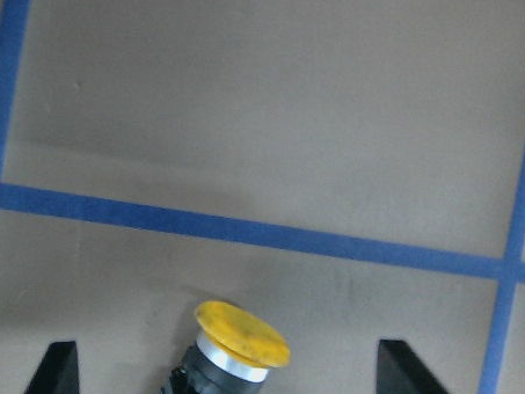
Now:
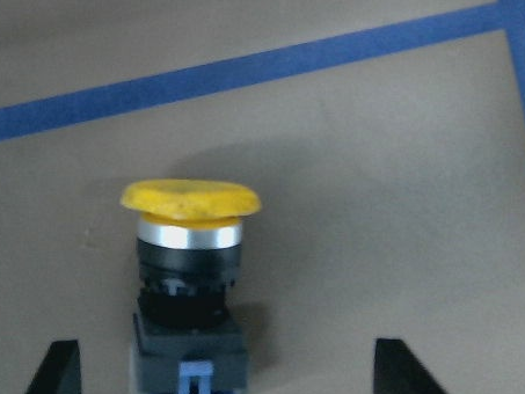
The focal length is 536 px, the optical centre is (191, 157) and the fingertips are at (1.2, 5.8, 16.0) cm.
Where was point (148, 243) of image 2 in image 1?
[203, 354]
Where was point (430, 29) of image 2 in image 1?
[447, 261]
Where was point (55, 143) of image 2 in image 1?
[156, 242]
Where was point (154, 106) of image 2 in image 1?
[236, 242]
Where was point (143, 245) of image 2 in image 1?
[199, 354]
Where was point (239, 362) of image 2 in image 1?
out of view
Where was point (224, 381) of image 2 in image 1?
out of view
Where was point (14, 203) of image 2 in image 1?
[110, 274]
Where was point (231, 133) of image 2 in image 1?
[280, 283]
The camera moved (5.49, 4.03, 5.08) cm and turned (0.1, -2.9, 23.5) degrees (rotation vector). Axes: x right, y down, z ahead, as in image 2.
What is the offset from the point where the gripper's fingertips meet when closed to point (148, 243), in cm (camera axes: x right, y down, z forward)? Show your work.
Same point in image 1: (203, 354)
Lens distortion: small
With the camera's turn undone = (203, 354) rotated by (-0.1, 2.9, -23.5) degrees = (308, 329)
Shift in x = 308 − 148 = 160 px
Pixels from centre = 308 − 191 = 117 px
Depth = (focal length × move right − pixels from centre × move ahead) ÷ shift = (536 × 5.49 − 117 × 5.08) ÷ 160 = (2942.64 − 594.36) ÷ 160 = 2348.28 ÷ 160 = 14.7 cm
Right of the camera = (x − centre x) × depth ÷ focal length = (148 − 191) × 14.7 ÷ 536 = -1.2 cm
Down from the camera = (y − centre y) × depth ÷ focal length = (243 − 157) × 14.7 ÷ 536 = 2.4 cm
Offset = (right, down, depth) − fingertips = (-1.2, 2.4, 14.7) − (1.2, 5.8, 16.0) = (-2.4, -3.4, -1.3) cm
Between the fingers? no
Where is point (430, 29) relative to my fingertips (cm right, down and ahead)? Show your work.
Same point in image 1: (447, 261)
Lens distortion: small
With the camera's turn undone = (447, 261) rotated by (-0.1, 2.9, -23.5) degrees = (502, 145)
Shift in y = 145 − 29 = 116 px
Pixels from centre = 145 − 157 = -12 px
Depth = (focal length × move down − pixels from centre × move ahead) ÷ shift = (536 × 4.03 − (-12) × 5.08) ÷ 116 = (2160.08 − (-60.96)) ÷ 116 = 2221.04 ÷ 116 = 19.1 cm
Right of the camera = (x − centre x) × depth ÷ focal length = (430 − 191) × 19.1 ÷ 536 = 8.5 cm
Down from the camera = (y − centre y) × depth ÷ focal length = (29 − 157) × 19.1 ÷ 536 = -4.6 cm
Offset = (right, down, depth) − fingertips = (8.5, -4.6, 19.1) − (1.2, 5.8, 16.0) = (7.3, -10.4, 3.1) cm
Between the fingers? no
